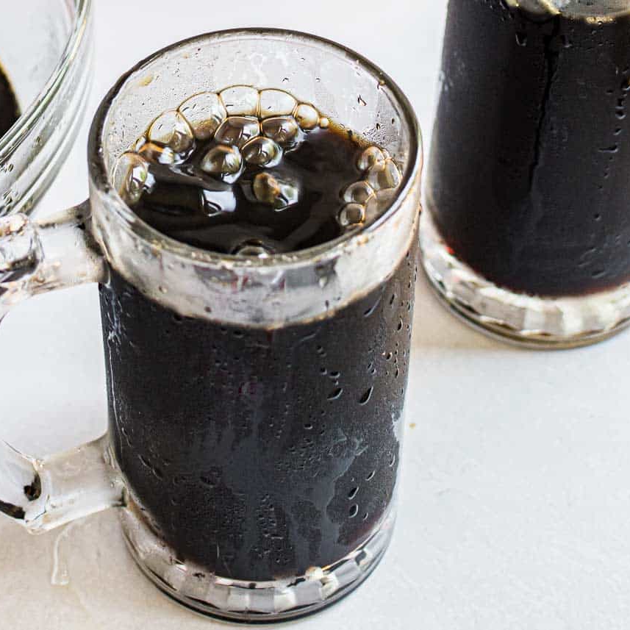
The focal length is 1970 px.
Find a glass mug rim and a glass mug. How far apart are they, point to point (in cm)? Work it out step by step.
Glass mug rim: at (270, 259), depth ≈ 46.1 cm
Glass mug: at (210, 356), depth ≈ 48.1 cm
Gap in the image plane ≈ 2.7 cm
Depth gap = 48.1 − 46.1 = 2.0 cm
Total distance = √(gap in the image plane² + depth gap²) = √(2.7² + 2.0²) = 3.4 cm
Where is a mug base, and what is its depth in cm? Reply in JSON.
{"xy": [252, 593], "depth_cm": 54.4}
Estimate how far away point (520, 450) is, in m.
0.59
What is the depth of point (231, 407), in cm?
49.0
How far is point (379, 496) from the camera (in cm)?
54.2
